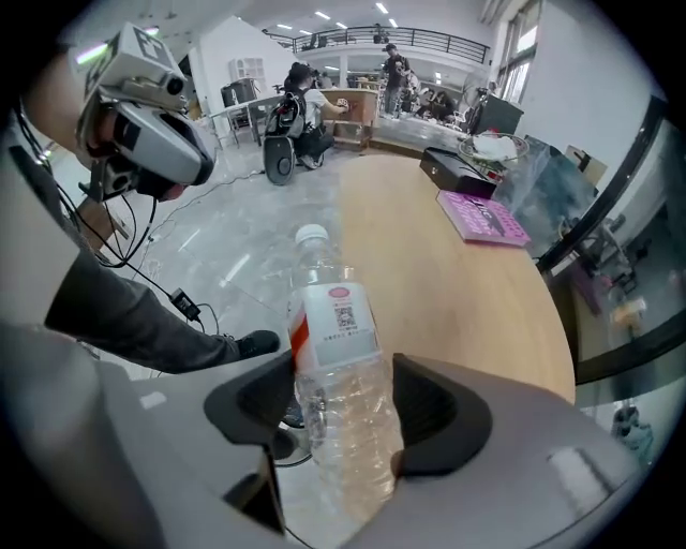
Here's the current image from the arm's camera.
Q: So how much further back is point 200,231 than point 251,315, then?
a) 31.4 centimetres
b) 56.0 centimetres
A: a) 31.4 centimetres
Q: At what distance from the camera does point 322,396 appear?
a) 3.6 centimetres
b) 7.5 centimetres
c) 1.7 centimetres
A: b) 7.5 centimetres
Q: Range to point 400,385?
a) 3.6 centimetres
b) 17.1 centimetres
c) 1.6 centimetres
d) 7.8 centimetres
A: d) 7.8 centimetres
